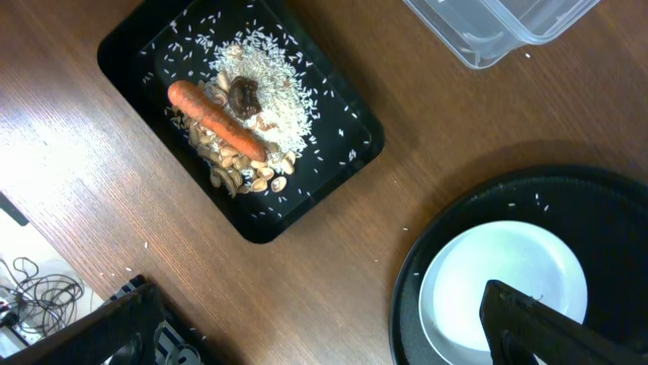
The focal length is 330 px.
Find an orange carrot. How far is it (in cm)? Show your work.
Position in the image: (187, 97)
Edges: (171, 85), (266, 156)
Size in pixels = √((266 − 171)² + (156 − 85)²) = 119 px
Actual size ≈ 12.1 cm
Distance from the camera = focal length × actual size ÷ size in pixels = 330 × 12.1 ÷ 119 = 33.6 cm
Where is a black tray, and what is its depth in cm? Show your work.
Position in the image: (259, 216)
Edges: (173, 152), (309, 37)
Size in pixels = √((309 − 173)² + (152 − 37)²) = 178 px
Actual size ≈ 19.5 cm
Distance from the camera = focal length × actual size ÷ size in pixels = 330 × 19.5 ÷ 178 = 36.2 cm
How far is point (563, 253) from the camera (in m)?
0.36
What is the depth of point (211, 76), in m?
0.37
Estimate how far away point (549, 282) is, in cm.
37.8
